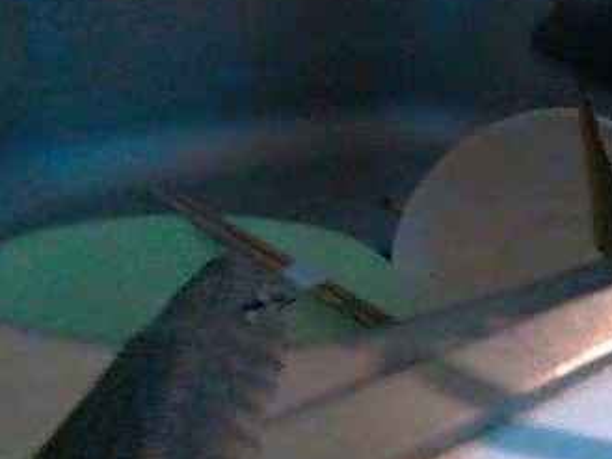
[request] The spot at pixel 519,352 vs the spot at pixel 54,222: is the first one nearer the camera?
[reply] yes
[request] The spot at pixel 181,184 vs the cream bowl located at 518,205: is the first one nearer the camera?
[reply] no
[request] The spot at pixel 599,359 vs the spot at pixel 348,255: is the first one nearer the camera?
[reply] yes
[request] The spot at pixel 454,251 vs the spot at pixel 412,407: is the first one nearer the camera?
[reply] no
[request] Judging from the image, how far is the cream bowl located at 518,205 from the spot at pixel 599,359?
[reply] around 28.2 centimeters
